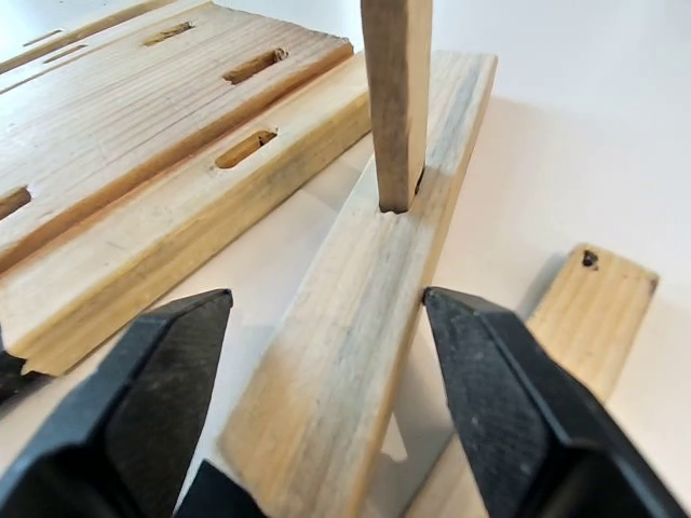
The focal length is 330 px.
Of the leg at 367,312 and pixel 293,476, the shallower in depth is pixel 293,476.
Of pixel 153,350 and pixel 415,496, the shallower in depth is pixel 153,350.
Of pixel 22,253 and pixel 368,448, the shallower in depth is pixel 368,448.
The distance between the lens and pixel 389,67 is 0.08 meters.
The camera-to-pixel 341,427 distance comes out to 0.08 meters.
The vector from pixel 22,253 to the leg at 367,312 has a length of 0.12 meters.
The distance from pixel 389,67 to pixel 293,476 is 0.10 meters.
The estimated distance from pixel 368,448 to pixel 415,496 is 0.03 meters.
